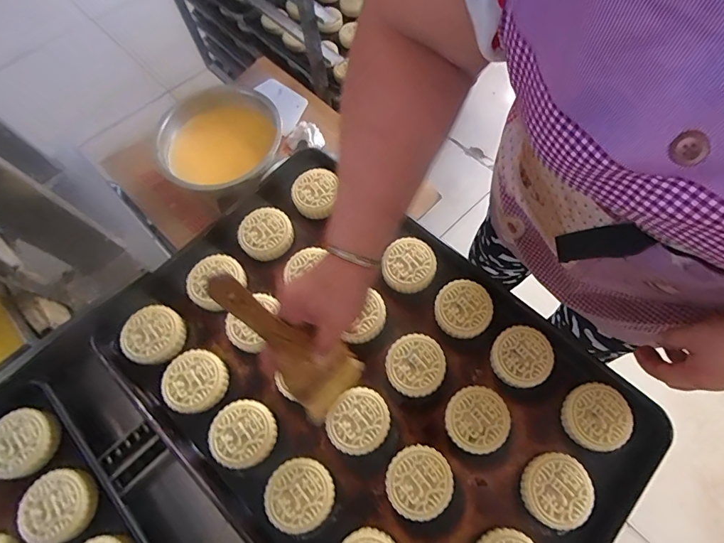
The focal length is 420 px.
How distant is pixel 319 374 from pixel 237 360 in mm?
142

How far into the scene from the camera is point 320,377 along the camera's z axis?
1.499 feet

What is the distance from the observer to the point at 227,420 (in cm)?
48.9

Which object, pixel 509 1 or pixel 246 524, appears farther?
pixel 246 524

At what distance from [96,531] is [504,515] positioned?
0.446 m

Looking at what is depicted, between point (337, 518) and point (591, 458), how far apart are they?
0.293 meters

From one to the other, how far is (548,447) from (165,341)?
47.7cm

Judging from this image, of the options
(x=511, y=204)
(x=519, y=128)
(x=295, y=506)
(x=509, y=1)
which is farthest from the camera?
(x=511, y=204)

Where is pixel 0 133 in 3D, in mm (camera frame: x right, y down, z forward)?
(-519, -200, 647)

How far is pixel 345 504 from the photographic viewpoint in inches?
18.17

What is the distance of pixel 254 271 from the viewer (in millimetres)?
585

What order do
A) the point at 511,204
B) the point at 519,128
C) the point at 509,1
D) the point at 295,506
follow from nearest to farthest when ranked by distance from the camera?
the point at 509,1
the point at 295,506
the point at 519,128
the point at 511,204

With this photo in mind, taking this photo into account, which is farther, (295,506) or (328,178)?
(328,178)

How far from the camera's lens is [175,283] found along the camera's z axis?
57.5 cm

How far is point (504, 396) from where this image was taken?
0.488 meters

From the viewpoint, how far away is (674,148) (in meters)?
0.190

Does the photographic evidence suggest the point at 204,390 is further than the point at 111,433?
No

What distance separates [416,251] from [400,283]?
4.9cm

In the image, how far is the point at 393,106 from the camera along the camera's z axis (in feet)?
1.122

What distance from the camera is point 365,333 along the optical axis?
1.676ft

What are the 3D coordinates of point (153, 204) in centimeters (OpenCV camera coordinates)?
(-38.7, -12.5, 81.4)

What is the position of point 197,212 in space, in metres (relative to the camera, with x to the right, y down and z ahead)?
(-0.308, -0.113, 0.820)

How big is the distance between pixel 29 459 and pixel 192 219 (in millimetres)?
439
